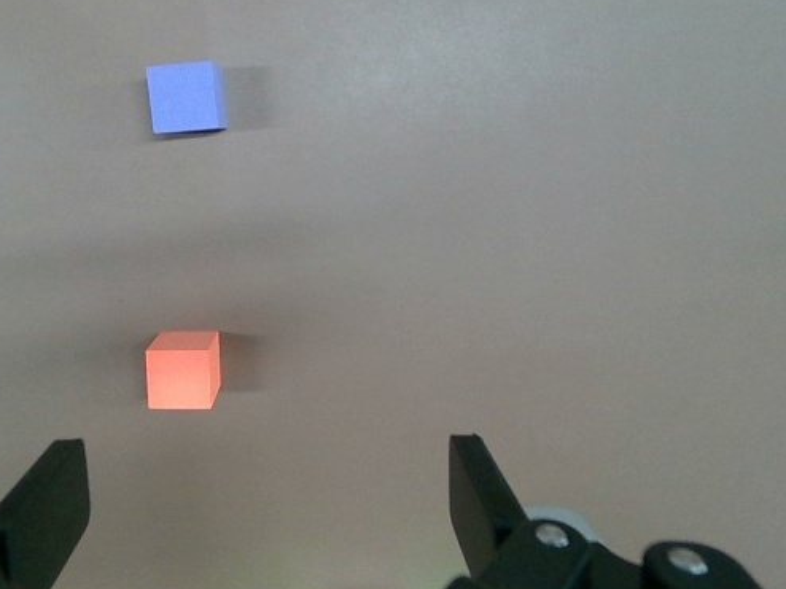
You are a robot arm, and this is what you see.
To measure how far the blue block located at column 186, row 89 is from the gripper, holding the tape's zero end at the blue block located at column 186, row 89, which way would the tape run as seen from the camera, right or left?
Answer:
Right.
If something struck the orange block located at column 183, row 357 on its left as seen in the photo, would the orange block located at column 183, row 357 move toward the middle or the edge of the frame?
Answer:
The middle.
